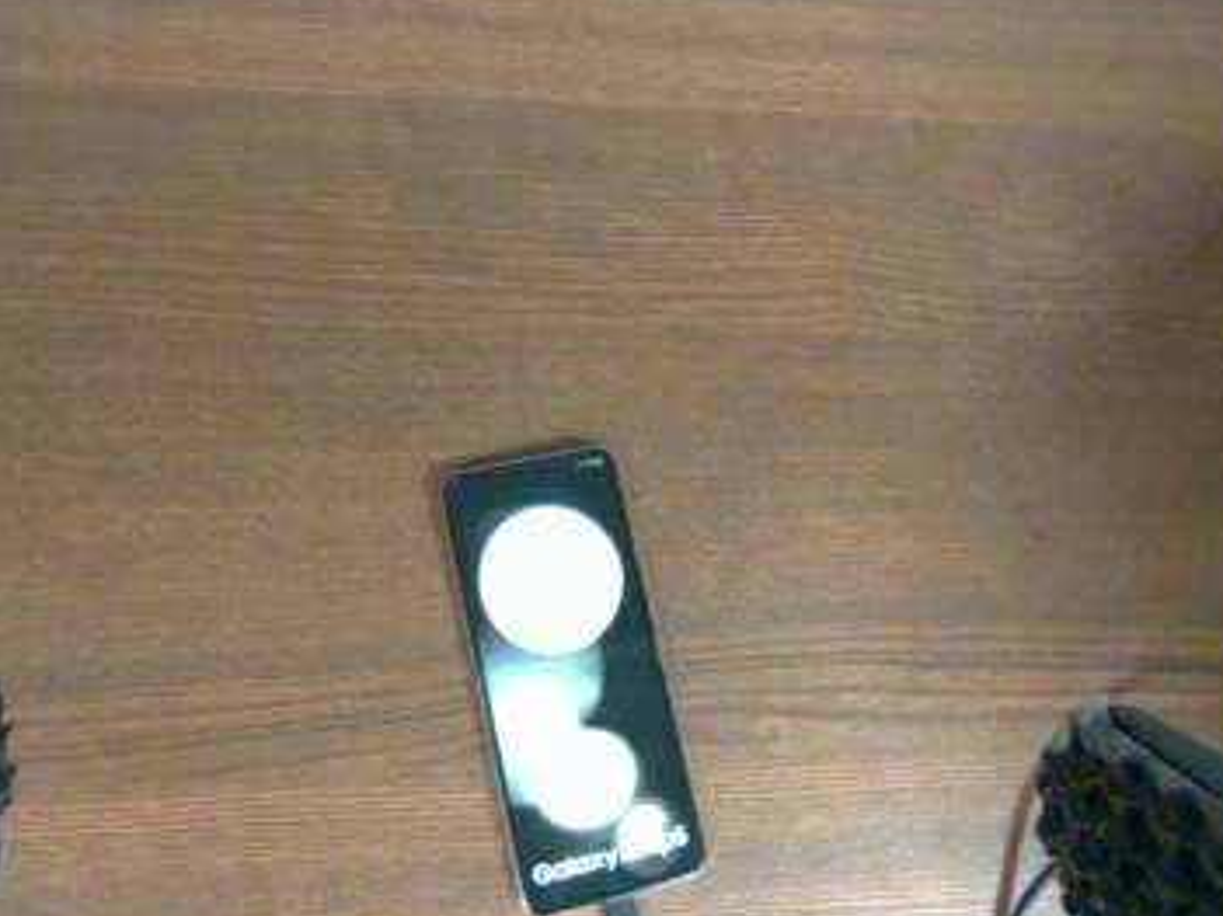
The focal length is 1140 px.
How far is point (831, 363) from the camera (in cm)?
49.8
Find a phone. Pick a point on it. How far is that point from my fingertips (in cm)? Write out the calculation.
Where the fingertips would meet: pixel (541, 757), depth: about 9.5 cm
Phone: pixel (594, 774), depth: about 42.5 cm
Forward = object depth - fingertip depth = 42.5 - 9.5 = 33.0 cm
Right of the fingertips: about 1.6 cm
Down from the fingertips: about 12.3 cm
Total distance = sqrt(forward^2 + right^2 + down^2) = sqrt(33.0^2 + 1.6^2 + 12.3^2) = 35.3 cm
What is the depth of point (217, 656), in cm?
41.8
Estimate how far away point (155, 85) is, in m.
0.476
